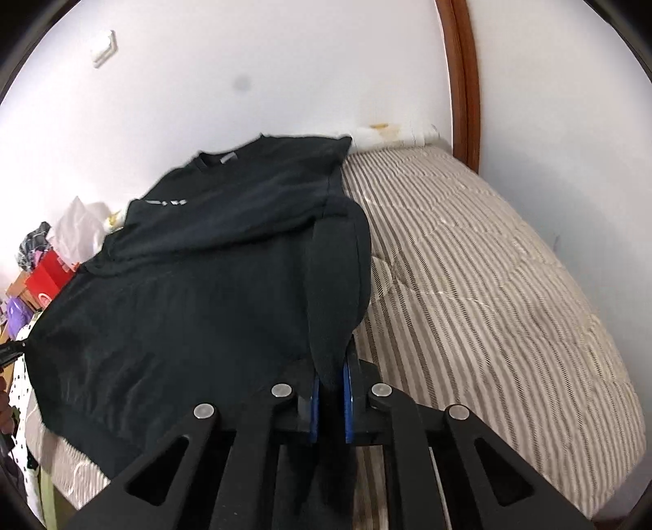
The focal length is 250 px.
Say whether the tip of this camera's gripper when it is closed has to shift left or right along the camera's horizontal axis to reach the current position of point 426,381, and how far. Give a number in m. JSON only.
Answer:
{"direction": "right", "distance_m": 0.067}

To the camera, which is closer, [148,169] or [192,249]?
[192,249]

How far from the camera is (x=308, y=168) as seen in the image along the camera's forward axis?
0.364 meters

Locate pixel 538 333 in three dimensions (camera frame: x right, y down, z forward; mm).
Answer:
(181, 48, 158)

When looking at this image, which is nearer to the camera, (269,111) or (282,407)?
(282,407)

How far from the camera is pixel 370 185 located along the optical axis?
379 mm

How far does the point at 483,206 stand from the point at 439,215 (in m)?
0.076

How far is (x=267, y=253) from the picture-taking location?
0.797 feet

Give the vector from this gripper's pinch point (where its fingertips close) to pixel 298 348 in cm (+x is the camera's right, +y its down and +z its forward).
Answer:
(-2.3, 1.4, 4.5)

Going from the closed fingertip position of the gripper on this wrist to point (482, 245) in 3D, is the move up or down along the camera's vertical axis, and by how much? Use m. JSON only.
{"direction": "up", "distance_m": 0.073}

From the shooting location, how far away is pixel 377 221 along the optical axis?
306mm

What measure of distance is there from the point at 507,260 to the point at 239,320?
272 millimetres

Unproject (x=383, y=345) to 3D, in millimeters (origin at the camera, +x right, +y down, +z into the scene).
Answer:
(41, 51, 185)

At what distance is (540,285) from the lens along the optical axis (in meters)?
0.188

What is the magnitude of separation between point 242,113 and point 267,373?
536 millimetres

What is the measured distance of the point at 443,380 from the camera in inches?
6.11

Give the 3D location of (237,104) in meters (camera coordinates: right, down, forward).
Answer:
(-0.202, -0.381, 0.430)

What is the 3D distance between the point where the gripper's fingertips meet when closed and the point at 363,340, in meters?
0.068

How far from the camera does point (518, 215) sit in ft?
0.851

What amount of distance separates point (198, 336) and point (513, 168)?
581mm

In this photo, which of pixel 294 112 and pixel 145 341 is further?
pixel 294 112

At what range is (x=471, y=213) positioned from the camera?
0.941ft

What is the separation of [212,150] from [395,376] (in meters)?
0.593

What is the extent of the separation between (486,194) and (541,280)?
0.172m

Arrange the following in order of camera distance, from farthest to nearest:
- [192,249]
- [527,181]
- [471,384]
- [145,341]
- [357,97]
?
[357,97], [527,181], [192,249], [145,341], [471,384]

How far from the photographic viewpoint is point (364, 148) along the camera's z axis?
0.466 metres

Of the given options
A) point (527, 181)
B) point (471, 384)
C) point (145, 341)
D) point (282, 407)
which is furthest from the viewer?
point (527, 181)
